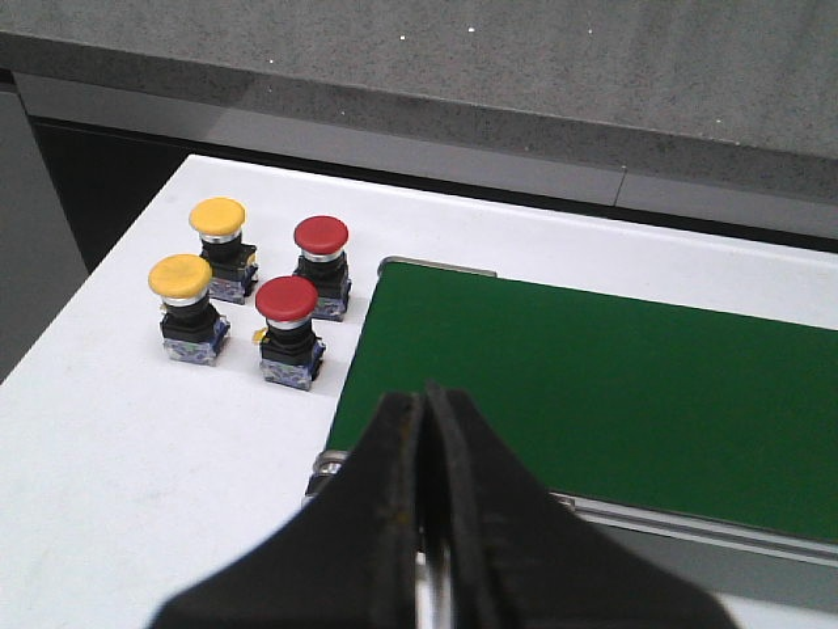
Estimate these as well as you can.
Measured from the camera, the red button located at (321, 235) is 0.445 meters away.
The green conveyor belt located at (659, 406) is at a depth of 0.365 meters.
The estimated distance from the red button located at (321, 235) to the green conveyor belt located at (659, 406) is 0.241 meters.
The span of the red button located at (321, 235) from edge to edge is 0.036 meters.
